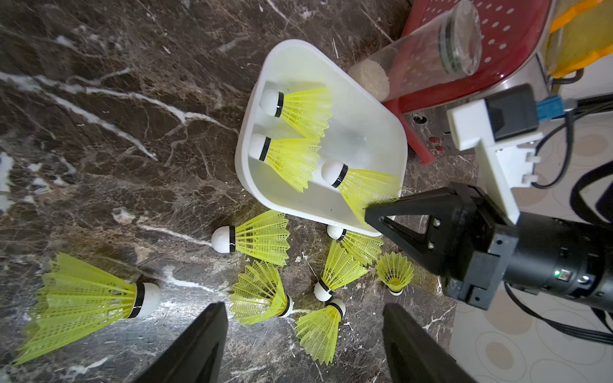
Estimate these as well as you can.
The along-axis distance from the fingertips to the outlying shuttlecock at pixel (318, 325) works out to 125 mm.
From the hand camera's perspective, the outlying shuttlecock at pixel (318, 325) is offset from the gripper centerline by 202 mm down.
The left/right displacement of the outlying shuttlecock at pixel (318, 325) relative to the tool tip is 21 mm to the right.
